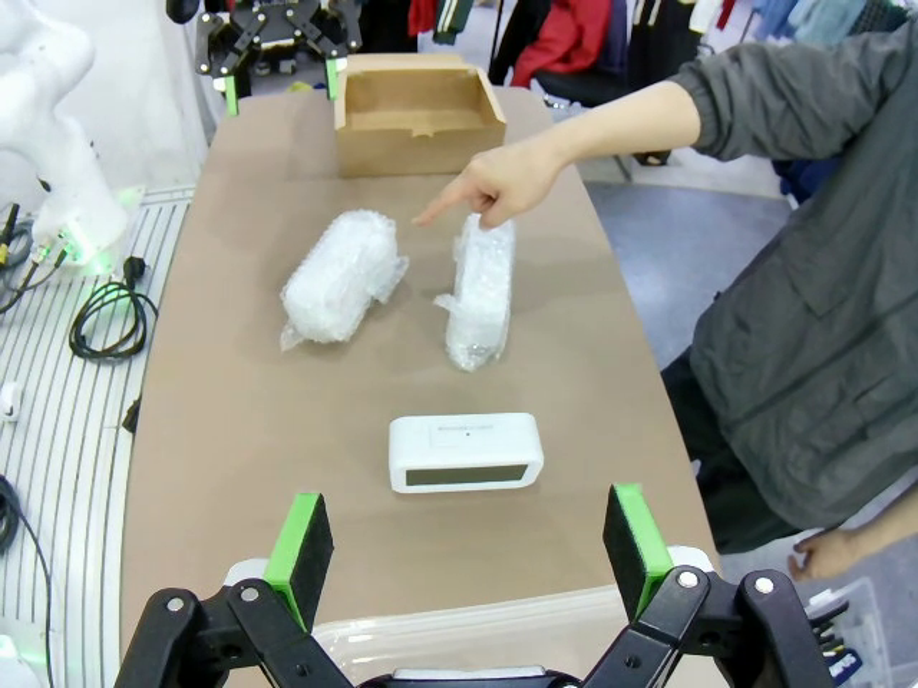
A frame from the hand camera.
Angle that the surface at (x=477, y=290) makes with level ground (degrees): 5
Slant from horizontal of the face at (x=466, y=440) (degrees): 1
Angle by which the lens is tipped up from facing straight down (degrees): 35
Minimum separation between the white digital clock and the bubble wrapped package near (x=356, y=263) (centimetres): 12.9
